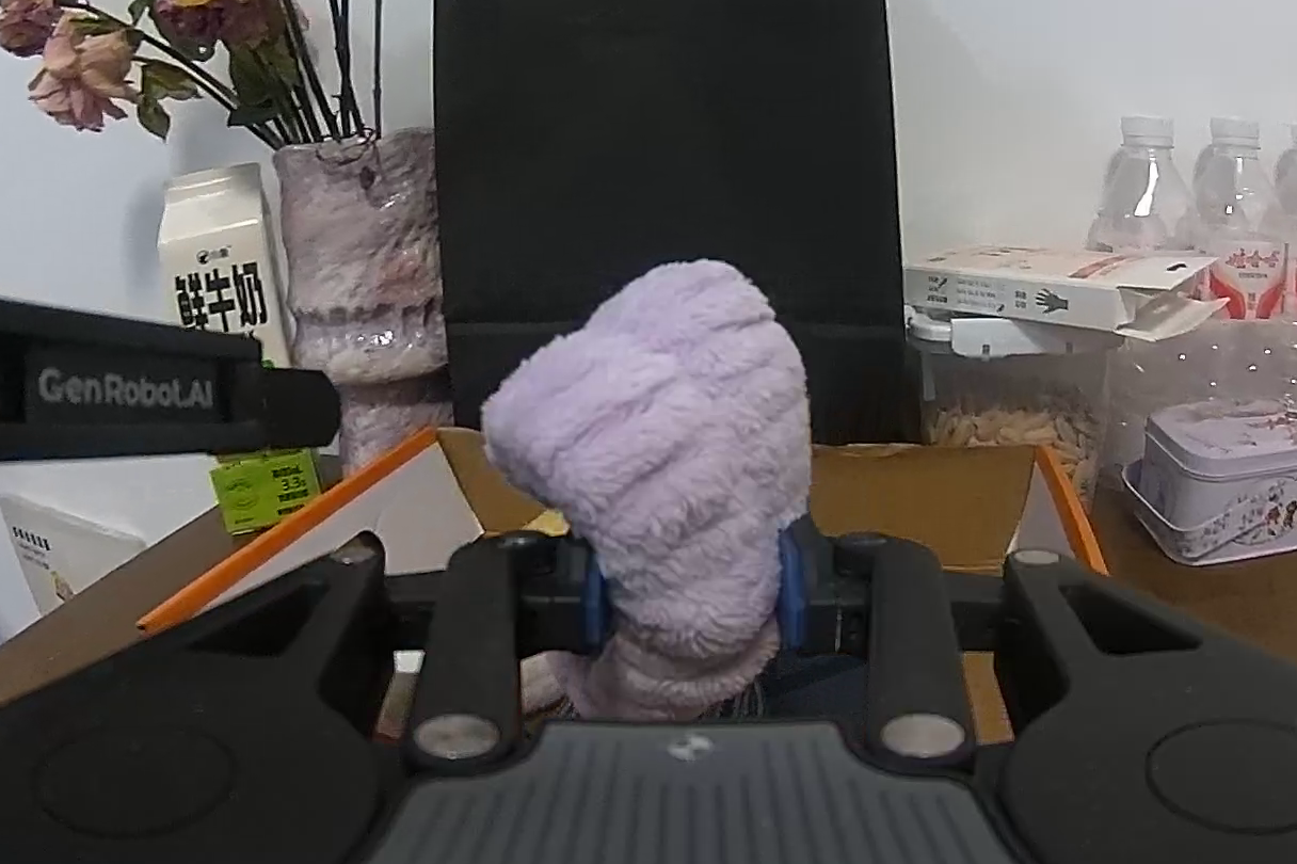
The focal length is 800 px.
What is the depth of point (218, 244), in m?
0.42
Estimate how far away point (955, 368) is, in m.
0.39
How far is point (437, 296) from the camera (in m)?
0.46
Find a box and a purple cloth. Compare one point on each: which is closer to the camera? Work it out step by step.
Box: at (1132, 294), depth ≈ 31.4 cm
Purple cloth: at (658, 425), depth ≈ 10.7 cm
Compare the depths: 10.7 < 31.4
Answer: purple cloth
